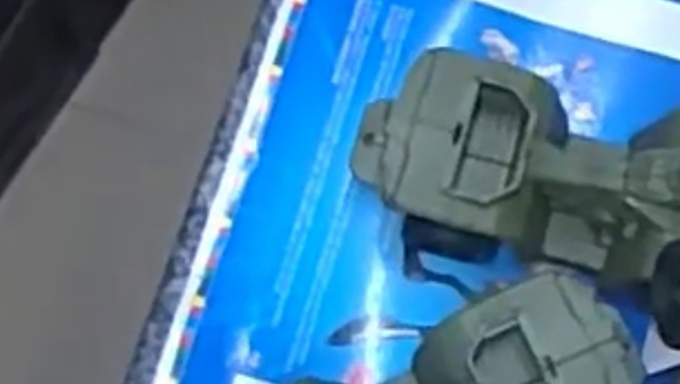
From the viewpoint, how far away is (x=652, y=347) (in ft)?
1.981

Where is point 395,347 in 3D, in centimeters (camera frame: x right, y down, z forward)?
(2.6, 7.2, 61.7)

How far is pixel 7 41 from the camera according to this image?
123.8cm

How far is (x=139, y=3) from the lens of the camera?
1439mm

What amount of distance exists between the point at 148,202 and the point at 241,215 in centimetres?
77.7

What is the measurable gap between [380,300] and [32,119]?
808mm

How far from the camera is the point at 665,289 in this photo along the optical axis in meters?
0.535

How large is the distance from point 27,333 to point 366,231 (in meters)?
0.831

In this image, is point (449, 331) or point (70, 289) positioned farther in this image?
point (70, 289)

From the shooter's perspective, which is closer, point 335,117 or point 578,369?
point 578,369

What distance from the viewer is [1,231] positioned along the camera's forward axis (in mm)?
1387

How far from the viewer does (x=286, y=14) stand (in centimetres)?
66.8

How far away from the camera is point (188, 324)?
63.1cm

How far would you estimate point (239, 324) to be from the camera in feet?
2.058

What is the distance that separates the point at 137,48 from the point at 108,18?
0.072m

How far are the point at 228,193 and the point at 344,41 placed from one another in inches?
3.78

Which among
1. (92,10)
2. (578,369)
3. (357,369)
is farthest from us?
(92,10)

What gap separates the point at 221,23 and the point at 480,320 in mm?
934

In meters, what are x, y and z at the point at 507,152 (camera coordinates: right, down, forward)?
(0.076, -0.018, 0.606)

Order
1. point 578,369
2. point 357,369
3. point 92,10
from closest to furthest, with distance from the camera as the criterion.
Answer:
point 578,369, point 357,369, point 92,10

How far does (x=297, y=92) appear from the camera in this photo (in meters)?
0.661

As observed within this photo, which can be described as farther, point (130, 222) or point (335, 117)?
point (130, 222)

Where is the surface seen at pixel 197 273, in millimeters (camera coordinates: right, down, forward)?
(-67, 39, 637)
